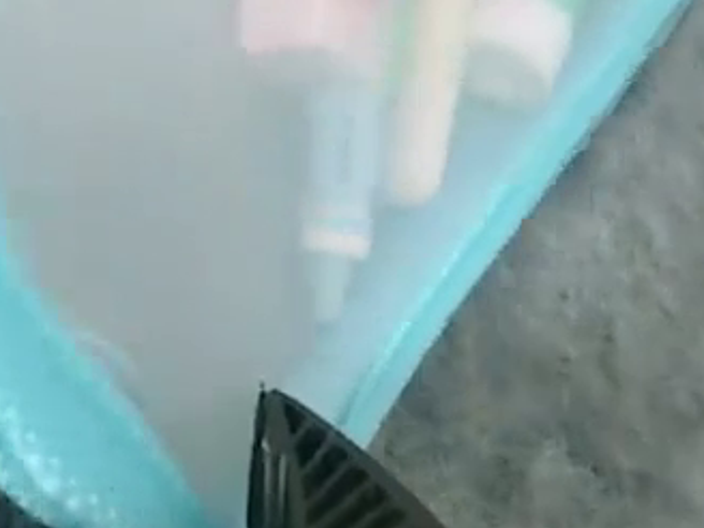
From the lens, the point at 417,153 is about eight inches away.
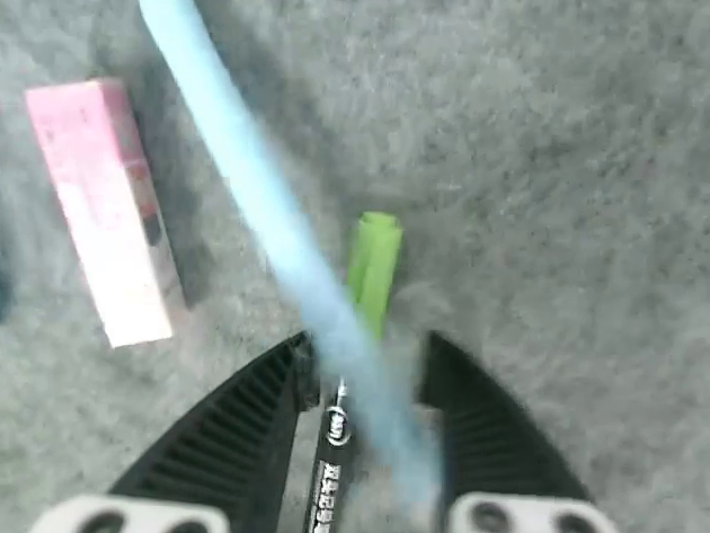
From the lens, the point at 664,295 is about five inches away.
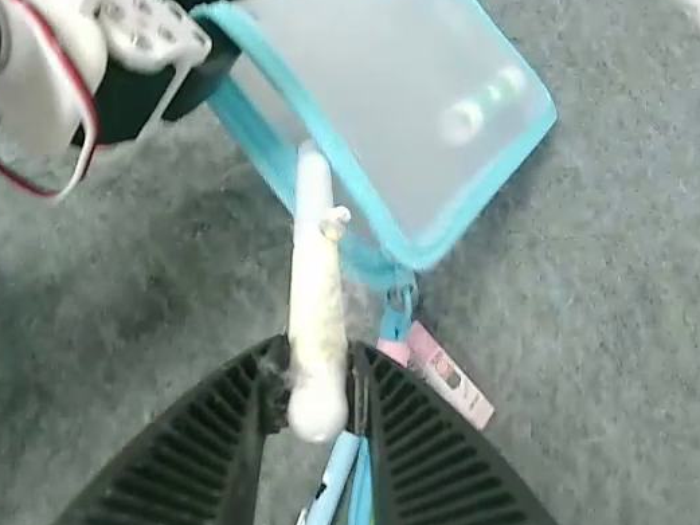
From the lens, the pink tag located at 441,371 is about twelve inches away.
